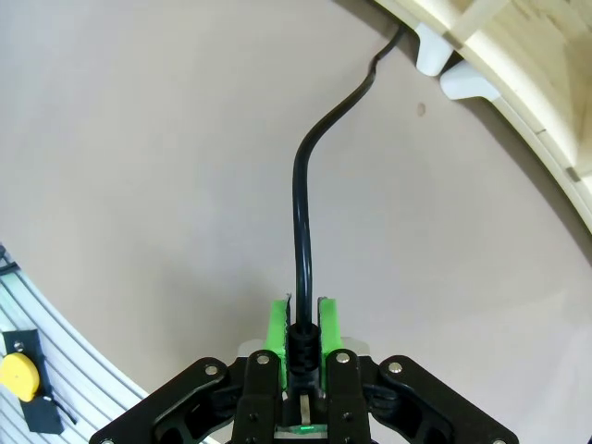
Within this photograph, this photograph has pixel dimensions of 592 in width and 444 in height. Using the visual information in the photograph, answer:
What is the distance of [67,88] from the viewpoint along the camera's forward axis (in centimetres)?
24.1

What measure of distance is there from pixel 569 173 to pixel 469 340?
207mm

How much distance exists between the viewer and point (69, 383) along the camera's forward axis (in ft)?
1.084

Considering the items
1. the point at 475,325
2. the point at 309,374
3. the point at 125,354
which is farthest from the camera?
the point at 475,325

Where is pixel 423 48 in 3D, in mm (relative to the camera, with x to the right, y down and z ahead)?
(127, -182, 285)

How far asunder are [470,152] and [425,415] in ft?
0.983

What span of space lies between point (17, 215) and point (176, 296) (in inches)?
6.59

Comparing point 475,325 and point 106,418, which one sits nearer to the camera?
point 475,325

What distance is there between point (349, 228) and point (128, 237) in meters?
0.179

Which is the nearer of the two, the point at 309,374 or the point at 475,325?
the point at 309,374

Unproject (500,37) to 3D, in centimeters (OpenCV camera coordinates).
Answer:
(20.7, -19.5, 25.4)

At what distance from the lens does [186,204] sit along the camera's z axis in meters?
0.252

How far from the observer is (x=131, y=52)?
0.256 metres

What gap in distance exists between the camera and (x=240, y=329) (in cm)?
24.9

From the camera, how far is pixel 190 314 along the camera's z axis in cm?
24.3

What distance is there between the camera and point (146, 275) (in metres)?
0.240

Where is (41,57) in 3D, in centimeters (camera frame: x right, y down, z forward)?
(-26.1, -17.7, 23.7)

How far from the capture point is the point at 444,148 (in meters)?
0.302

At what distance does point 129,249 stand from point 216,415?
183 mm

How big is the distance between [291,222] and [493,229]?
20.9 centimetres

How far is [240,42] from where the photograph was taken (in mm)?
276

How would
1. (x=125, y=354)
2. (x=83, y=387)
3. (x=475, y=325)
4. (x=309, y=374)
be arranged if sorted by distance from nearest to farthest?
(x=309, y=374)
(x=125, y=354)
(x=475, y=325)
(x=83, y=387)
